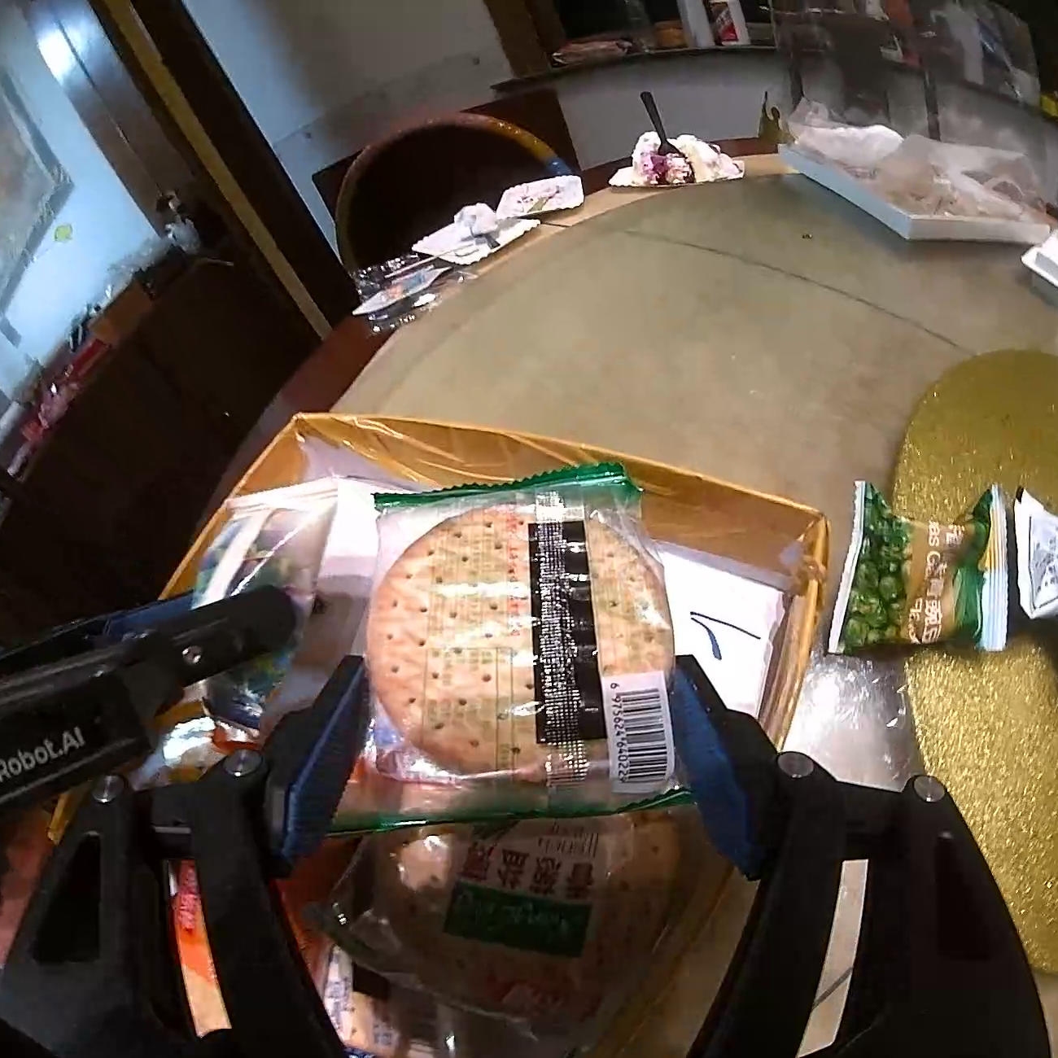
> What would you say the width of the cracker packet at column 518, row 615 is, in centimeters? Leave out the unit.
7.2
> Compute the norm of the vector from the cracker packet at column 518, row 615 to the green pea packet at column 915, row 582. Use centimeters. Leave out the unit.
11.4
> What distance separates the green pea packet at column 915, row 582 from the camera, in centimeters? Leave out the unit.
11.0
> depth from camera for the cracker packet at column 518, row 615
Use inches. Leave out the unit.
4.5
